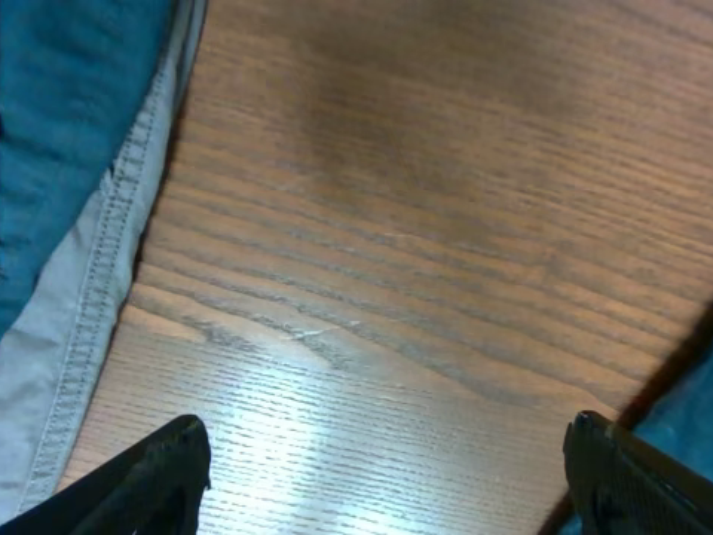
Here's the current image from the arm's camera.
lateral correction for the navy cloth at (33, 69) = Left 125 millimeters.
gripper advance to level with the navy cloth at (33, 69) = 111 millimeters.
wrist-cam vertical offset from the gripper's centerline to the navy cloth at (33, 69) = Up 61 millimeters.
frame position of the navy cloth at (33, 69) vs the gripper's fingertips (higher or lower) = Higher.
